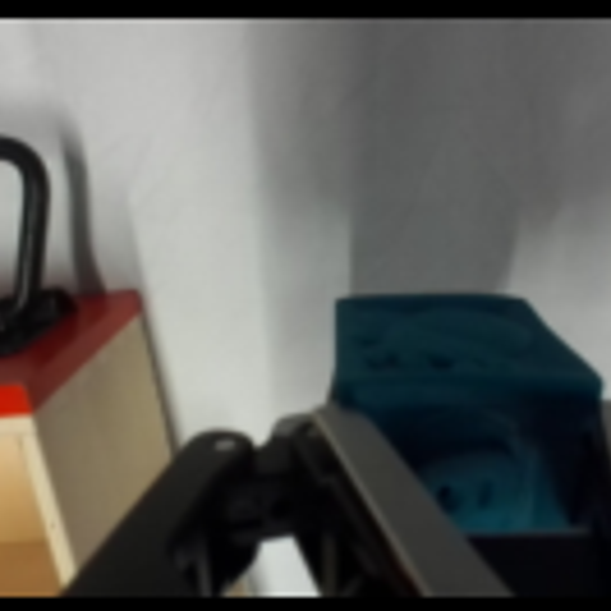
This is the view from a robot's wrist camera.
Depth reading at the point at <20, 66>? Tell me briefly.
Roughly 187 mm.
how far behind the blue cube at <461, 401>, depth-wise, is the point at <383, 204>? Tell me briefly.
Looks like 82 mm.
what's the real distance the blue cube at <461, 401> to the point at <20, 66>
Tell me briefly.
About 176 mm apart.
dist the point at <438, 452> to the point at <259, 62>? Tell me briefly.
Best guess: 134 mm.
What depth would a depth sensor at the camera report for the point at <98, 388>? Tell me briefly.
Estimated at 180 mm.
